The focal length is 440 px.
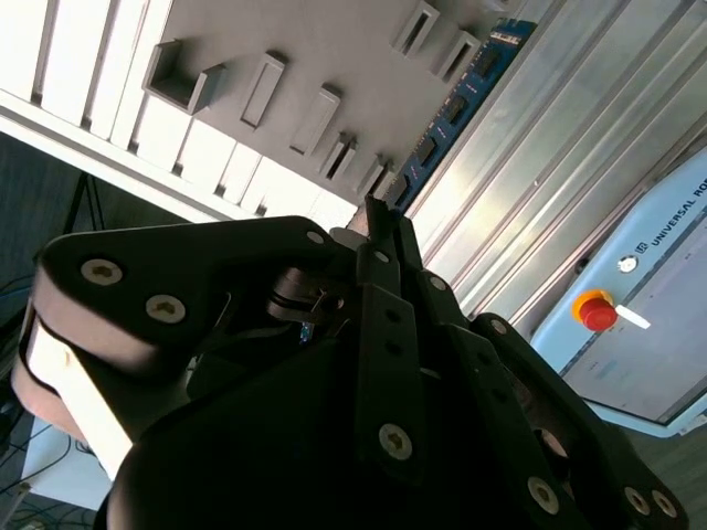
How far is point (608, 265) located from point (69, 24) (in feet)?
1.552

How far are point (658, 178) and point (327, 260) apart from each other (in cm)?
38.2

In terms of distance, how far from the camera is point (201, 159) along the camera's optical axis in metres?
0.375

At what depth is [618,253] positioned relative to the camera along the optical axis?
0.371 meters

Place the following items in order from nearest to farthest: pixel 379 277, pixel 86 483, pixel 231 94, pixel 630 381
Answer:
pixel 379 277, pixel 231 94, pixel 630 381, pixel 86 483

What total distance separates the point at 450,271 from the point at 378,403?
365 millimetres

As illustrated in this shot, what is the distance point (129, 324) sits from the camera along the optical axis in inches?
2.73

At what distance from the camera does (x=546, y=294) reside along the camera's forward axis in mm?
434

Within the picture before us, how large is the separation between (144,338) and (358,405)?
0.036 m

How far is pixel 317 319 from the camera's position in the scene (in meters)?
0.113

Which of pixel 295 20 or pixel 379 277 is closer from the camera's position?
pixel 379 277

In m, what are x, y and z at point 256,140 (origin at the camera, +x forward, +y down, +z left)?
(0.358, -0.099, 0.078)

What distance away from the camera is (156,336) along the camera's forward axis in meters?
0.070

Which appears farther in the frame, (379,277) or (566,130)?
(566,130)

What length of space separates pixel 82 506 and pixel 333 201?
2070 mm

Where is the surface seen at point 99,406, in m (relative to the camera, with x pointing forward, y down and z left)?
(0.068, 0.023, 0.040)

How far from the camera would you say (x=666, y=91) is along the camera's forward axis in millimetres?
338

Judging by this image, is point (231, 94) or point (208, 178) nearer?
point (231, 94)

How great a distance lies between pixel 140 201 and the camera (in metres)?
1.264

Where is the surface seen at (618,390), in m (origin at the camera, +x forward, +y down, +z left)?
(0.460, 0.137, -0.282)

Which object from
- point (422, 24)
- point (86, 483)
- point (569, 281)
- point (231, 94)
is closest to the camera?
point (422, 24)

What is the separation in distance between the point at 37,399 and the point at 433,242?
1.167 feet

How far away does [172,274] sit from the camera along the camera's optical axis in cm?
8.2
